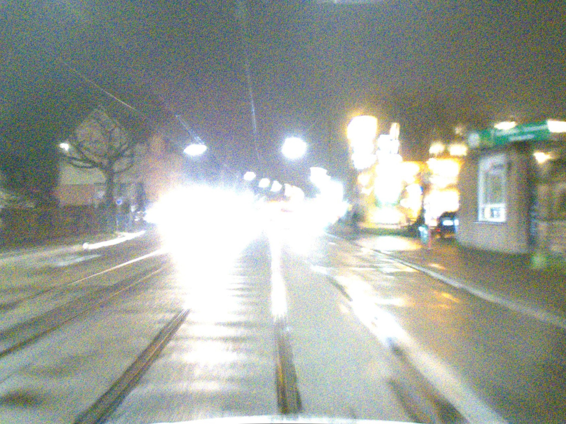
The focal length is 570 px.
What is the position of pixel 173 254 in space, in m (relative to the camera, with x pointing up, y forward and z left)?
(-1.43, 20.19, 3.88)

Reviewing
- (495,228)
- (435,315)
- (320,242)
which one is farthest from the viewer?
(320,242)

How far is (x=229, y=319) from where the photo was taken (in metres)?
8.29

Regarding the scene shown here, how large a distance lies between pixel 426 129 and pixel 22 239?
78.4 feet

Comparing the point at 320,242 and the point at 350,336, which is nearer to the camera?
the point at 350,336

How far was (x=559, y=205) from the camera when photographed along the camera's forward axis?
1343 centimetres

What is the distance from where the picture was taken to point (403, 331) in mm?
7565

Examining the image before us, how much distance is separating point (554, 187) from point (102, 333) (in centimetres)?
1088

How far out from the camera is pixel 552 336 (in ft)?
24.8

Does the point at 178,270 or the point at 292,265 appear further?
the point at 292,265

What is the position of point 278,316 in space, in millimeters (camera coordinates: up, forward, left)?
(-1492, 8565, 65)

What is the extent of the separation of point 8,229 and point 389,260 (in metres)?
20.4

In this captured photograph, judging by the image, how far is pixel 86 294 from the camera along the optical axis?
10873mm

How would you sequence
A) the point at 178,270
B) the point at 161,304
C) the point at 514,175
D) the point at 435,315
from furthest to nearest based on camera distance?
the point at 514,175 → the point at 178,270 → the point at 161,304 → the point at 435,315

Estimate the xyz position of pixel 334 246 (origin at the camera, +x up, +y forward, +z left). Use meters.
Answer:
(-3.49, 61.01, -5.53)

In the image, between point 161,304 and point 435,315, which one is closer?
point 435,315

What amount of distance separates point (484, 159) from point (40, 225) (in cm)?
2531

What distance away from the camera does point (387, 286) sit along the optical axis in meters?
12.3

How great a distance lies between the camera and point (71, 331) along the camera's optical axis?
753 cm

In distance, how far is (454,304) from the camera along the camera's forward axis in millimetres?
9941

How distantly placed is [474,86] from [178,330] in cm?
3121

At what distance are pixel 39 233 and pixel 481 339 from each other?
31.3m

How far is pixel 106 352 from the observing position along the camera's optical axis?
6524 mm
